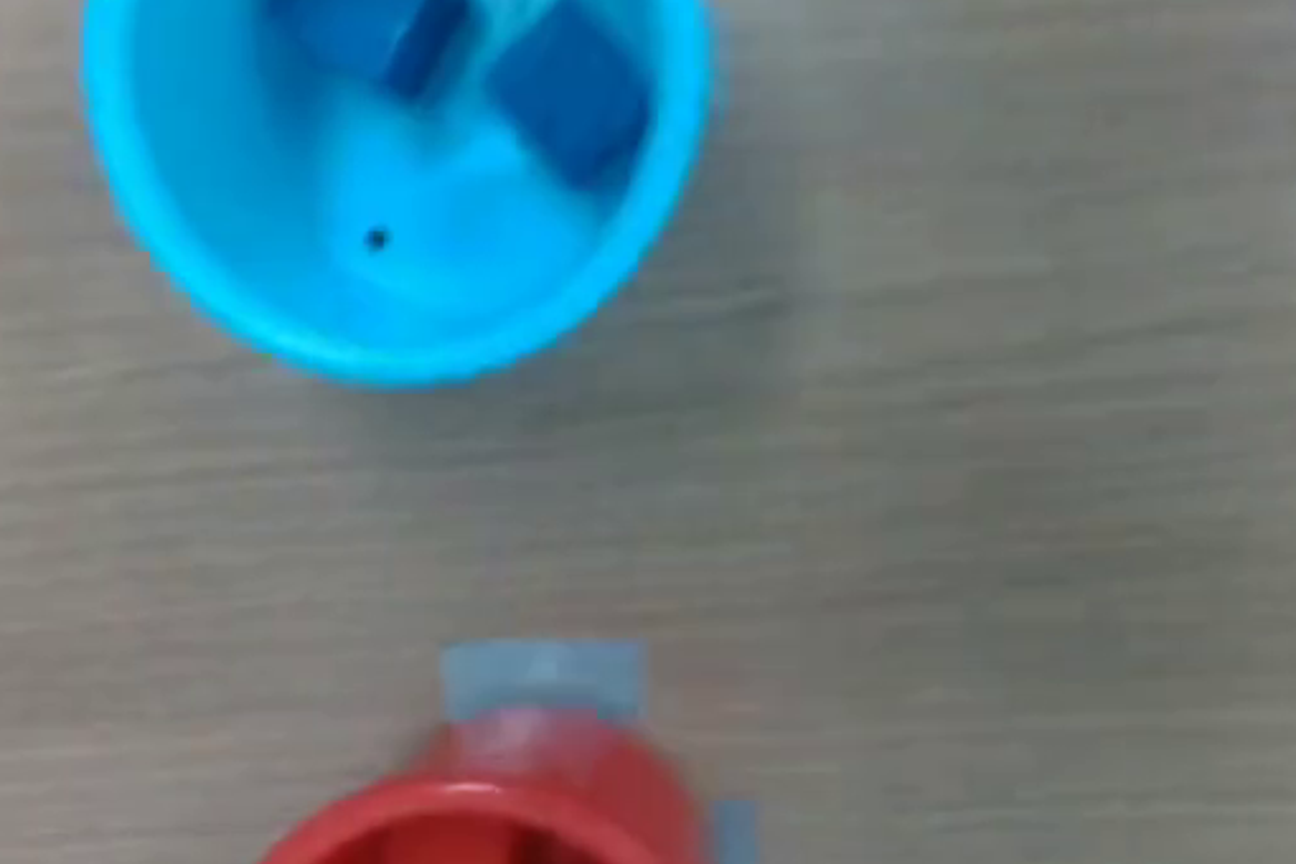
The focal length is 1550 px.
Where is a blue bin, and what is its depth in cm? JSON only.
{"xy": [387, 240], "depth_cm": 32.1}
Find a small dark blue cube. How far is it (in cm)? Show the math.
Position in the image: (567, 87)
Edge pixels: (526, 142), (624, 53)
Span in pixels = sqrt((624 - 526)^2 + (142 - 53)^2) = 132 px
Real span: about 2.4 cm
Depth = focal length * real span / span in pixels = 1550 * 2.4 / 132 = 28.2 cm
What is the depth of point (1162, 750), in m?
0.334
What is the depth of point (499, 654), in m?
0.342
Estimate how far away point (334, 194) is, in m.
0.317
